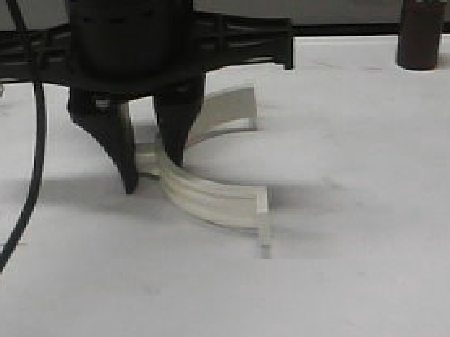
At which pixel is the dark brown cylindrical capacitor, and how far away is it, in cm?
(423, 15), 57.4 cm
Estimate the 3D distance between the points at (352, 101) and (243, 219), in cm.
18.5
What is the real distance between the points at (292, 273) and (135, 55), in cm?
12.7
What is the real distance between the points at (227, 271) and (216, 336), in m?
0.046
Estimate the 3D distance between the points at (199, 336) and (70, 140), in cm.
19.8
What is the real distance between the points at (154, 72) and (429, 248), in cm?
16.3
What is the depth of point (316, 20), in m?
0.661
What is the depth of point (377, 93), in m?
0.563
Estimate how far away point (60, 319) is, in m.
0.352
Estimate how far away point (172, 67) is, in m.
0.384
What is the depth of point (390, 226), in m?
0.415
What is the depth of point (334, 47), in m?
0.639
